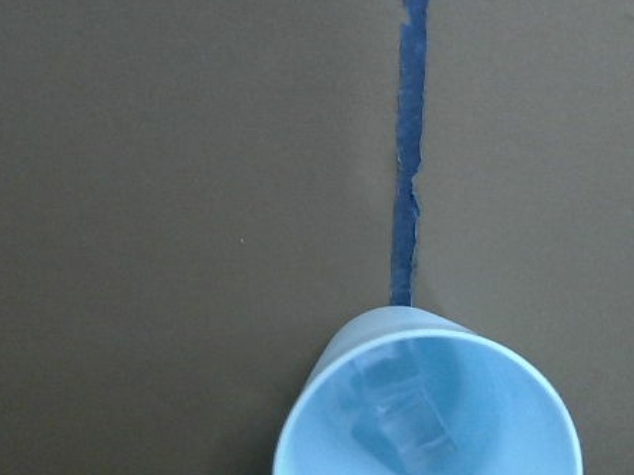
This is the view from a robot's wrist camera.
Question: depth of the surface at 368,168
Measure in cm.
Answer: 23.8cm

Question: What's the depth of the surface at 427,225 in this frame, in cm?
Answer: 23.9cm

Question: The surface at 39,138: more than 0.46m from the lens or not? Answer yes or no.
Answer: no

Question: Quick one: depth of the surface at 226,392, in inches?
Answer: 9.7in

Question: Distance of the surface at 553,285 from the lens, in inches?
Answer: 9.4in

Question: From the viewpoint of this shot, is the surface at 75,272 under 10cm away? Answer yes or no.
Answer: no

